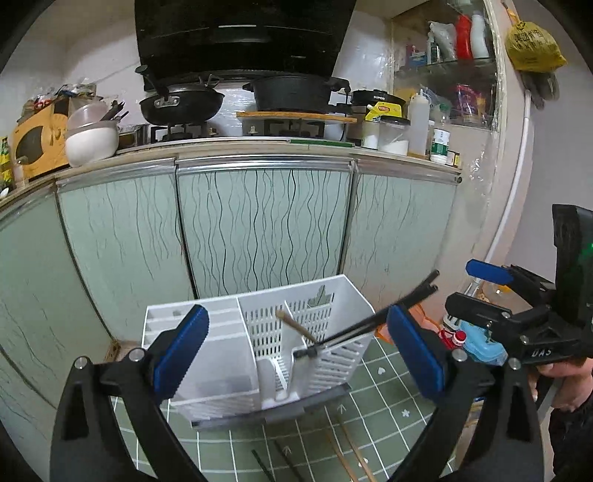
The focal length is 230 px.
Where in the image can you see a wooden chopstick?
[297,328]

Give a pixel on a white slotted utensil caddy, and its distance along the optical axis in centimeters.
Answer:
(222, 363), 19.1 centimeters

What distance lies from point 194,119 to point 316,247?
0.607 m

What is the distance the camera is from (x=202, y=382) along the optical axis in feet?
0.653

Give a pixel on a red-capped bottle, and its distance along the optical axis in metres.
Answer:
(458, 337), 0.543 metres

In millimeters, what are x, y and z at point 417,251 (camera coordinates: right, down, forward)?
(434, 19, 736)

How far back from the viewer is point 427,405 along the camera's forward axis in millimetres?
266

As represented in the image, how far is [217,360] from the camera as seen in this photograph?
18.9 centimetres

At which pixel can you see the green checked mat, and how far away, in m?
(389, 408), 0.275 m

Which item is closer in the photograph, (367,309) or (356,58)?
(367,309)

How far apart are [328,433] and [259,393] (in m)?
0.138

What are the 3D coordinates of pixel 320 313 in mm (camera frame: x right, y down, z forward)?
(32, 91, 298)

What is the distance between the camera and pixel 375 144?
657 mm

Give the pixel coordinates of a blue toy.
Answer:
(482,349)

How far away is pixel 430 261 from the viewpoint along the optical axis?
2.565ft

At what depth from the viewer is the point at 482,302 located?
0.119 m

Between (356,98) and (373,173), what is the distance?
52.0cm

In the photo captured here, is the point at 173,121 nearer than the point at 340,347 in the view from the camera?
No

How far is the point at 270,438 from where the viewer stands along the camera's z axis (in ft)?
0.758

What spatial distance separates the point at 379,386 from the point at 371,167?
0.512 meters

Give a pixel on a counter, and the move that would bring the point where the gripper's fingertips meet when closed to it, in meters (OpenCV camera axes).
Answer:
(259, 148), offset (-0.086, -0.265, 0.371)

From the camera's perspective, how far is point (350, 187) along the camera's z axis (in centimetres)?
58.4

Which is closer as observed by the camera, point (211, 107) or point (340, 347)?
point (340, 347)
